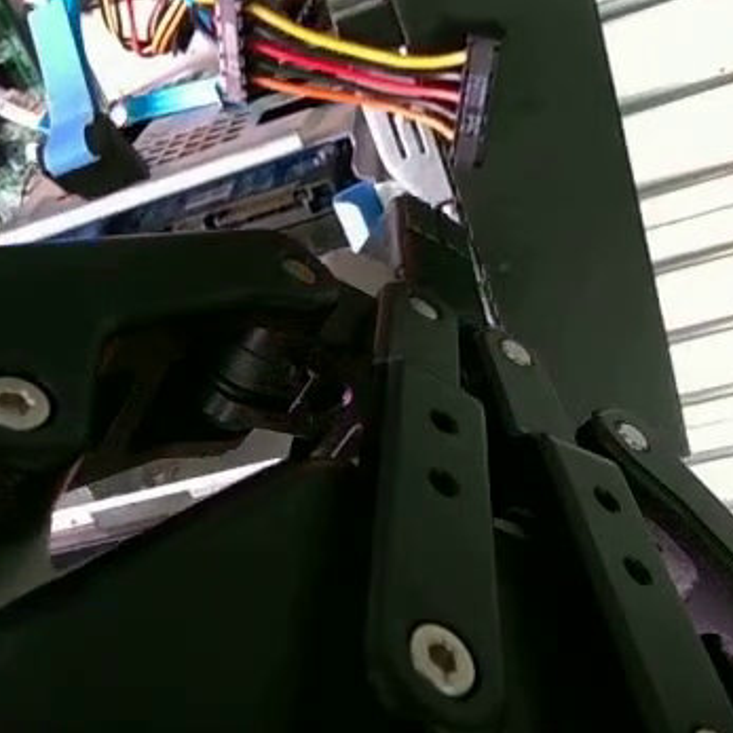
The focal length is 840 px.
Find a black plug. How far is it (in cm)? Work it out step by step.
Pixel: (476, 94)
Edges: (466, 171), (484, 35)
Span in pixels = √((484 − 466)² + (171 − 35)²) = 137 px
Physical span ≈ 2.4 cm
Depth = focal length × physical span ÷ span in pixels = 840 × 2.4 ÷ 137 = 14.7 cm
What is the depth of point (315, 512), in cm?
8.4
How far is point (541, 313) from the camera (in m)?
0.191
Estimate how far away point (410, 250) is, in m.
0.143
